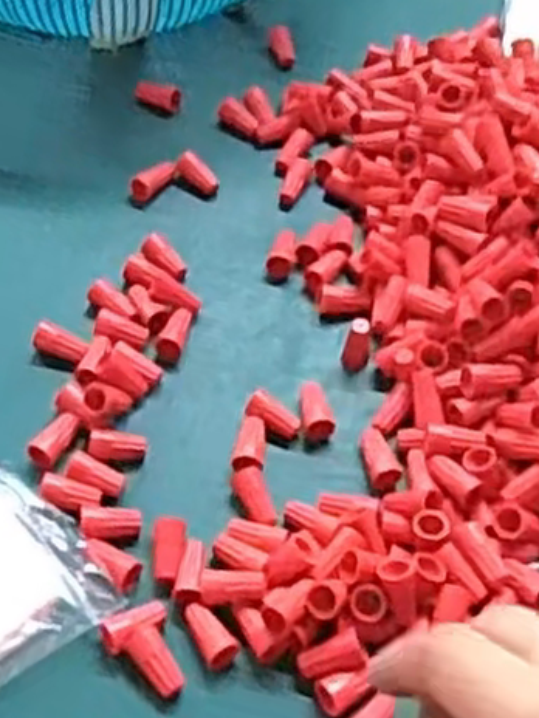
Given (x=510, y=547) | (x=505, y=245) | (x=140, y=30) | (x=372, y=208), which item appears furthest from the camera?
(x=140, y=30)

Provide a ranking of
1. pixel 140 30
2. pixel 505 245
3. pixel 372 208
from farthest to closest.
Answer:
1. pixel 140 30
2. pixel 372 208
3. pixel 505 245

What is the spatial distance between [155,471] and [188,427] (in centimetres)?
2.4

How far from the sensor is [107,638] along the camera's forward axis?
0.37 m

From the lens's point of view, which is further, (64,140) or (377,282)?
(64,140)

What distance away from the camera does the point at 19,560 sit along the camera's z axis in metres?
0.38

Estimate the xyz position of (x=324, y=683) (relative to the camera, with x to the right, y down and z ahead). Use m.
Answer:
(0.018, 0.105, 0.365)

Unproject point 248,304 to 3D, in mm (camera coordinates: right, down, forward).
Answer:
(-9, -23, 471)

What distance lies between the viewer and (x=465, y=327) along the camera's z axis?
43.6 centimetres

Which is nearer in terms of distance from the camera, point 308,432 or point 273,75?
point 308,432

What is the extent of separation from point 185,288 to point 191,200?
6.3cm

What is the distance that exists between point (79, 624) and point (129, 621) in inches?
0.68

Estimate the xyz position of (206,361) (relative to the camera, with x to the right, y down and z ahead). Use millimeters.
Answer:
(-26, 1, 454)

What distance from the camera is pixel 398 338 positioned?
1.486ft

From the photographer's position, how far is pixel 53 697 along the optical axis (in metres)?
0.36

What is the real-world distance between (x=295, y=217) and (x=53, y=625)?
21.8cm

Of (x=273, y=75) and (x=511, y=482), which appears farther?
(x=273, y=75)

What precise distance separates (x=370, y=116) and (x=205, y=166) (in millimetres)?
81

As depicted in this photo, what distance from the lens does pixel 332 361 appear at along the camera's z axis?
458 mm

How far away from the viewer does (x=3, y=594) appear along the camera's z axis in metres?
0.38

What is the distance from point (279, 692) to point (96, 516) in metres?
0.09

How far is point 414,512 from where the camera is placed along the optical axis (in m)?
0.40

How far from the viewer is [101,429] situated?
421 mm
